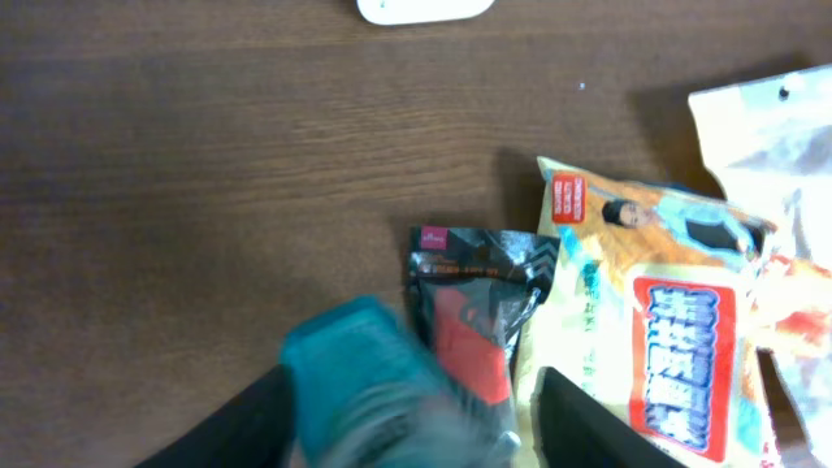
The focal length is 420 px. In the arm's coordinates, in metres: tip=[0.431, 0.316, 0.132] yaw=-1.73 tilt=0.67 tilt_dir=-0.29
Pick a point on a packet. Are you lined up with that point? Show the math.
Packet: pixel (640, 324)
Where the gripper would land, going straight down: (385, 357)
Gap right in the picture ≈ 0.126 m
Gap up in the picture ≈ 0.017 m
Picture right, in the arm's axes = (cos(yaw), sin(yaw)) = (cos(-1.73), sin(-1.73)) = (-0.159, -0.987)
Picture up, in the arm's axes = (-sin(yaw), cos(yaw)) = (0.987, -0.159)
Move = gap right × picture right + gap up × picture up = 0.126 × (-0.159, -0.987) + 0.017 × (0.987, -0.159) = (-0.003, -0.127) m
New position = tip + move = (0.431, 0.316) + (-0.003, -0.127) = (0.428, 0.189) m
Length of the move = √((-0.003)² + (-0.127)²) = 0.127 m
Lined up (within 0.02 m)? 0.127 ≥ 0.02, so no
